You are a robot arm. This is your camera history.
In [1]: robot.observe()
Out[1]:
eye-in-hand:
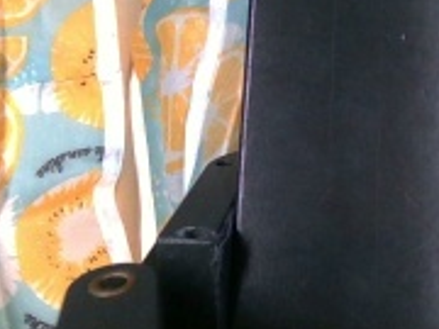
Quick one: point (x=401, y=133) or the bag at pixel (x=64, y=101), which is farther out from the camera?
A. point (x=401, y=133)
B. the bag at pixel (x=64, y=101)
B.
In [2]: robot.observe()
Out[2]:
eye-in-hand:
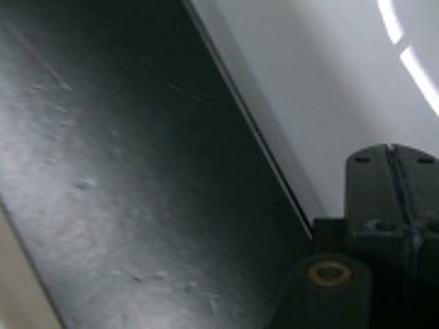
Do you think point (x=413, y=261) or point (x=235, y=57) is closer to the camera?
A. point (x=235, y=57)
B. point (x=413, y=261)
B.
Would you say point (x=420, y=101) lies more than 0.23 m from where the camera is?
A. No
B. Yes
A.
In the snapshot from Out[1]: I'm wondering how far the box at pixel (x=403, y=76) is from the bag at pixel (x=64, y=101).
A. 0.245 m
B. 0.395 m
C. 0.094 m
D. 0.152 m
D.
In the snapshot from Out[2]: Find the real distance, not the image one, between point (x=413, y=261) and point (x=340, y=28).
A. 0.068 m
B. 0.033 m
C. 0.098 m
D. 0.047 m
C.
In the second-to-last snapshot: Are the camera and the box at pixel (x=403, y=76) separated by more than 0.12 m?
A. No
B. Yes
A.
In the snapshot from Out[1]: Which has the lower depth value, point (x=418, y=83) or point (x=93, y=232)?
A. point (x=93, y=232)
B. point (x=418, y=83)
B.
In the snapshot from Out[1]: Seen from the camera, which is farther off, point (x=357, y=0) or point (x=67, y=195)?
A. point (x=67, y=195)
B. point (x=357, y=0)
A.
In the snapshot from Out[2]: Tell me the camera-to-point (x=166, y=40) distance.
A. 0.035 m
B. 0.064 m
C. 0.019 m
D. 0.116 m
D.
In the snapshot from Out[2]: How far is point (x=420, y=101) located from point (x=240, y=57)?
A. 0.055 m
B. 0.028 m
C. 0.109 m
A.
